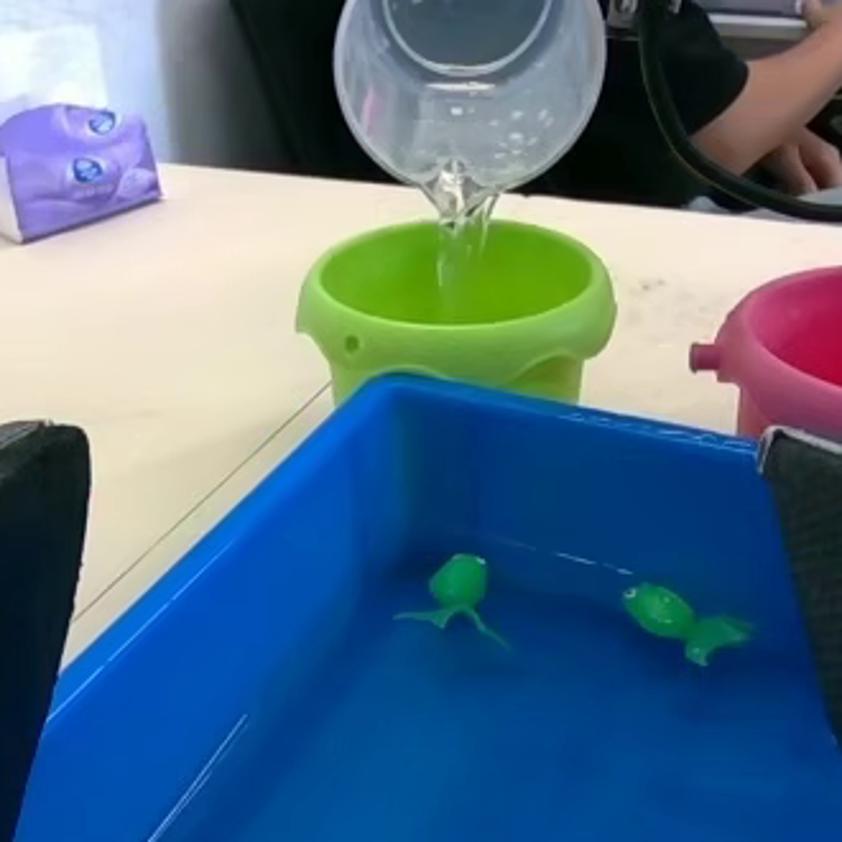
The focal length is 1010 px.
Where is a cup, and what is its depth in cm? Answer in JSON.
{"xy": [470, 36], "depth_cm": 38.4}
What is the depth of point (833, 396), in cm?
30.4
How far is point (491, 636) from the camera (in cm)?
33.2
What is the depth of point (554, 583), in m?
0.340
